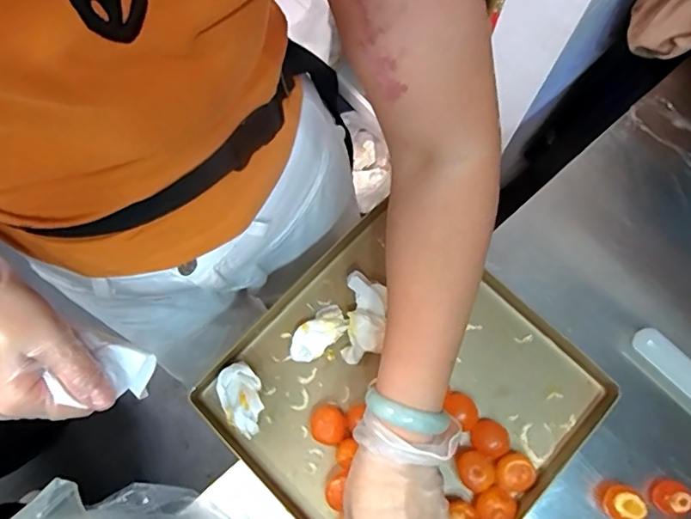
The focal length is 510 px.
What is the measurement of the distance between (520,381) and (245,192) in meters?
0.307

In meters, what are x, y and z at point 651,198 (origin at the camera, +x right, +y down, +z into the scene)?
(0.521, -0.103, 0.867)

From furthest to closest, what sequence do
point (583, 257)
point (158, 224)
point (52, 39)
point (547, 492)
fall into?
point (583, 257), point (547, 492), point (158, 224), point (52, 39)

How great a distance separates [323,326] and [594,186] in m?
0.692

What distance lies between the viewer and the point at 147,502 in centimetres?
44.5

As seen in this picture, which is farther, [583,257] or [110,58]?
[583,257]

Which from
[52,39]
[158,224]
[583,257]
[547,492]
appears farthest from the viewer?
[583,257]

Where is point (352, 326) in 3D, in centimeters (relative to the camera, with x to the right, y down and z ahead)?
(0.7, 6.3, 47.9)

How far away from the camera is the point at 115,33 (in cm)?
18.3

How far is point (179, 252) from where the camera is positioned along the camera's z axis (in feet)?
1.252

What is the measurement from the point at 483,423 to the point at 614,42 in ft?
2.153

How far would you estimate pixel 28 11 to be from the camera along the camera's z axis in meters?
0.168

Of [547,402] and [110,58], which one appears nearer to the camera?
[110,58]

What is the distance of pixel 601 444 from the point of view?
1.546 feet

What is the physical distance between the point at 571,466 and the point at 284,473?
0.263m

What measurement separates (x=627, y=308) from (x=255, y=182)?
34.15 inches

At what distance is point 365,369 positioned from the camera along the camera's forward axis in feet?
1.591

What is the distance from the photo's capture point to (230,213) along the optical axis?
1.274ft

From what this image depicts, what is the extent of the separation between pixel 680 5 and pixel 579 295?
0.622 m

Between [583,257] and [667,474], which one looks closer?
[667,474]

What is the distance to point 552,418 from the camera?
0.471m

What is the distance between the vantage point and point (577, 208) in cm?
99.4

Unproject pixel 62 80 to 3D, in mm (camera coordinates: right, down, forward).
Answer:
(-107, -68, 192)
